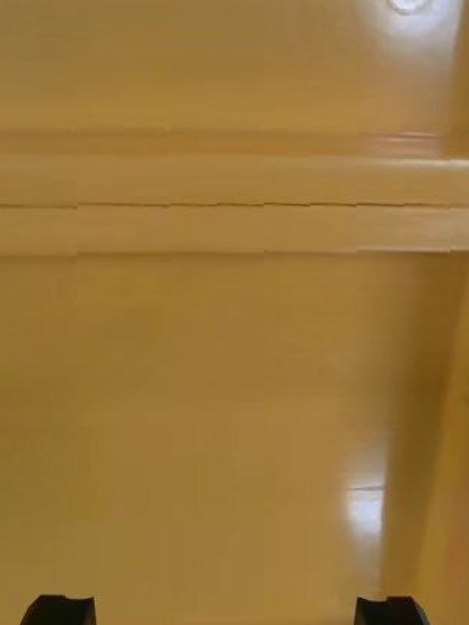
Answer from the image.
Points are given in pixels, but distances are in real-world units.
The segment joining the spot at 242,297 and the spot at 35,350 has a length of 9.6 centimetres.
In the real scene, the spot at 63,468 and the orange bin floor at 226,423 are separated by 8.3 centimetres, point to point.
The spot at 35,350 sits 25.7 centimetres from the camera.
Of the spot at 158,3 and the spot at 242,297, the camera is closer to the spot at 158,3.
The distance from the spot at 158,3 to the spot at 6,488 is 22.7 centimetres.
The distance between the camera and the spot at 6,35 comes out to 21.7 centimetres.
